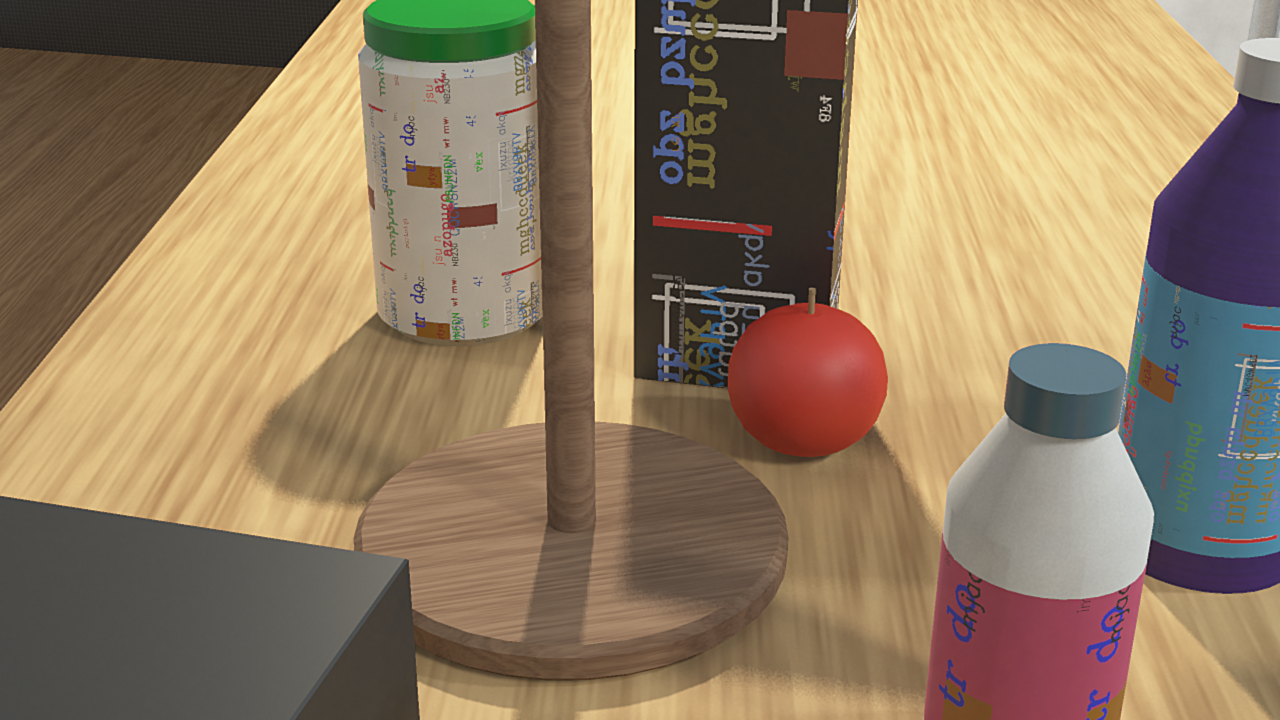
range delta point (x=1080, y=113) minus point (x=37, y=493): 43.4 centimetres
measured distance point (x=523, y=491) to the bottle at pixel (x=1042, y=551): 23.1 centimetres
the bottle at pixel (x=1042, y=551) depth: 41.8 centimetres
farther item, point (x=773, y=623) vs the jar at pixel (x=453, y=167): the jar at pixel (x=453, y=167)
